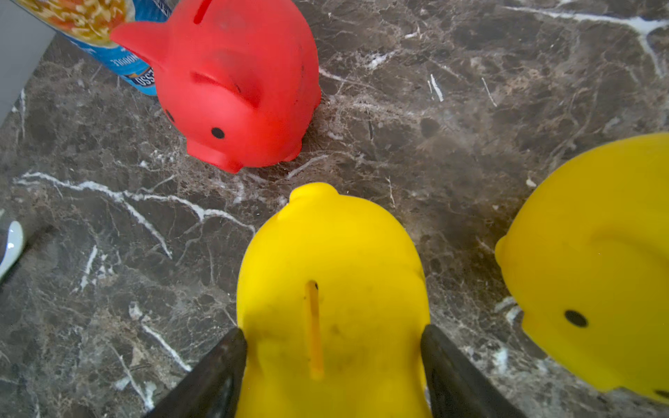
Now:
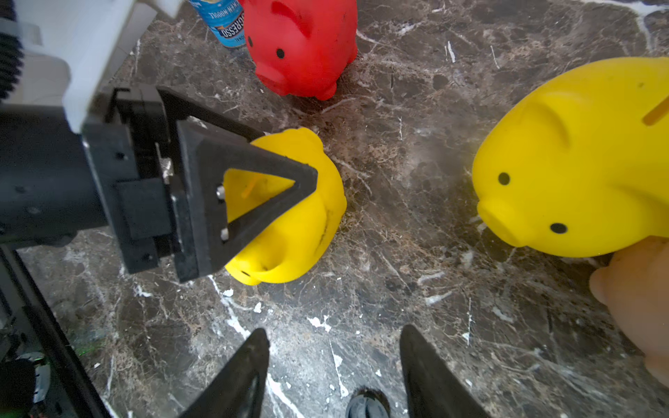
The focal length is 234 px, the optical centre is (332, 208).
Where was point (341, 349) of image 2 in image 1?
out of view
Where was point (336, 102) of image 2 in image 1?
[304, 162]
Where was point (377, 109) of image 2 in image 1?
[357, 168]
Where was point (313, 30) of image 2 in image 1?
[263, 96]
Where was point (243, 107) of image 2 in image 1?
[182, 177]
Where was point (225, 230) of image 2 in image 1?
moved
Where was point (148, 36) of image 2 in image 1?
[36, 84]
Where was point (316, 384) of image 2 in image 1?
out of view
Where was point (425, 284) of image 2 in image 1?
hidden
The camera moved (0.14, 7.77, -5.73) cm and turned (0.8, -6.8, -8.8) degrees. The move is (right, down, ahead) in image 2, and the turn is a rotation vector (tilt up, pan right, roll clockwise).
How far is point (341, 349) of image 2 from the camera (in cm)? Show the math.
Same point in image 1: out of view, so can't triangulate
Estimated depth ≈ 21.3 cm
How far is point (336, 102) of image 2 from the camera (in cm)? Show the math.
Same point in image 1: (304, 162)
Lens distortion: small, but non-square pixels can throw off triangulation
Estimated depth ≈ 27.3 cm
